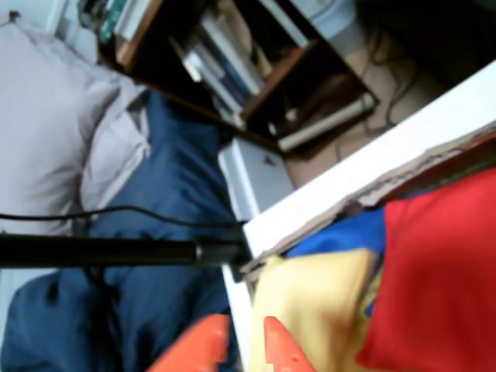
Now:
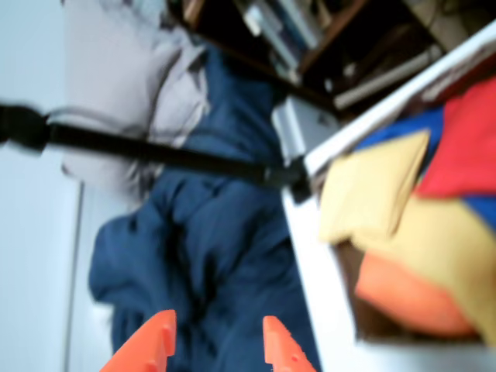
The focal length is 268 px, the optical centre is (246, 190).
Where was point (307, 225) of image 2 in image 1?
[250, 307]
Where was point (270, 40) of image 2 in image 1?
[212, 86]
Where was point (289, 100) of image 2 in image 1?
[235, 142]
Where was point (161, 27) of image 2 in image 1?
[98, 64]
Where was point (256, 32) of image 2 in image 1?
[196, 78]
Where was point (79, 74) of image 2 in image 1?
[1, 111]
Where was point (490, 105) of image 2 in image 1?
[441, 236]
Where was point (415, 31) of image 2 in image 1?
[349, 81]
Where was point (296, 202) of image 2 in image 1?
[236, 280]
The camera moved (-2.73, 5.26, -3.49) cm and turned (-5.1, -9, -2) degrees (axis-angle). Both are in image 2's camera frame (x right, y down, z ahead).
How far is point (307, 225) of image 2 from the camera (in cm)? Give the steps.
Match in image 1: (250, 307)
Lens distortion: small
Without the rotation = (250, 307) rotated by (5.1, 9, 2) degrees = (288, 282)
Parallax in y = 282 - 225 = 57 px
Pixels from centre = 282 - 190 = 92 px
Depth = (focal length * move down - pixels from centre * move ahead) / parallax = (268 * 5.26 - 92 * (-3.49)) / 57 = (1409.68 - (-321.08)) / 57 = 1730.76 / 57 = 30.4 cm
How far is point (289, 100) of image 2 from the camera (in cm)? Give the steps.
Match in image 1: (235, 142)
Lens distortion: small
Without the rotation = (235, 142) rotated by (5.1, 9, 2) degrees = (280, 117)
Parallax in y = 117 - 100 = 17 px
Pixels from centre = 117 - 190 = -73 px
Depth = (focal length * move down - pixels from centre * move ahead) / parallax = (268 * 5.26 - (-73) * (-3.49)) / 17 = (1409.68 - 254.77) / 17 = 1154.91 / 17 = 67.9 cm
